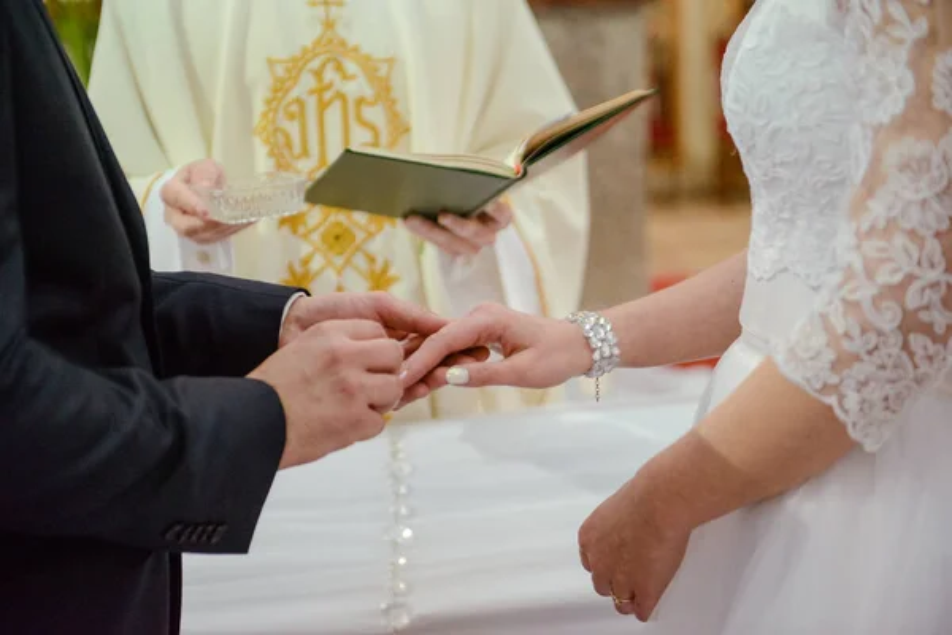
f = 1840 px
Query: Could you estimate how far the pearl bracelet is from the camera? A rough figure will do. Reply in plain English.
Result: The pearl bracelet appears at a camera distance of 1.5 metres.
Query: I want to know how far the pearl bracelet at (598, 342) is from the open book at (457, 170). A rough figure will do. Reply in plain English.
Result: The segment joining the pearl bracelet at (598, 342) and the open book at (457, 170) has a length of 0.2 metres.
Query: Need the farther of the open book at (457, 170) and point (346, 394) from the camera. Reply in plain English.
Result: Checking the open book at (457, 170) against point (346, 394), the farther from the camera turns out to be the open book at (457, 170).
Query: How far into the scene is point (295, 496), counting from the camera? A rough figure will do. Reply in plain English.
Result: Point (295, 496) lies at roughly 1.7 metres from the camera.
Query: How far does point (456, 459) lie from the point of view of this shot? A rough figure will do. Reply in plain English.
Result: In camera coordinates, point (456, 459) has a depth of 1.8 metres.
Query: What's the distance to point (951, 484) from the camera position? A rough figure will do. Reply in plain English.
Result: Point (951, 484) lies at roughly 1.3 metres from the camera.
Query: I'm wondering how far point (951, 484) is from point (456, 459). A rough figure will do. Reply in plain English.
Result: Going straight from point (456, 459) to point (951, 484) covers 0.6 metres.
